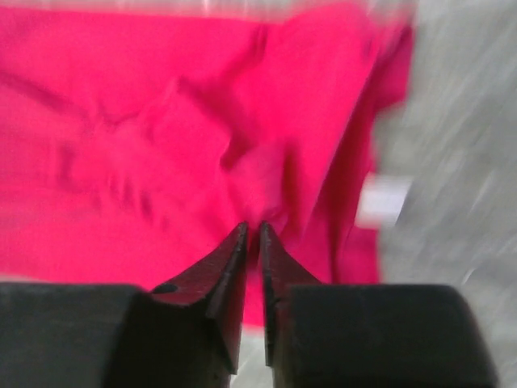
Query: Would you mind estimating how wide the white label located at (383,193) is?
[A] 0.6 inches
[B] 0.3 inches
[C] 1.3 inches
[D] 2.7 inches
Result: C
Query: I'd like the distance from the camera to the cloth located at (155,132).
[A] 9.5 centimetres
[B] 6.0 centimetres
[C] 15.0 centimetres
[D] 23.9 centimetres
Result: D
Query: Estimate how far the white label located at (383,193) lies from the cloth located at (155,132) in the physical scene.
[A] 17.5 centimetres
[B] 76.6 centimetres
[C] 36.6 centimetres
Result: A
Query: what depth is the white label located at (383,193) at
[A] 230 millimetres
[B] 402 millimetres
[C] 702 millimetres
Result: A
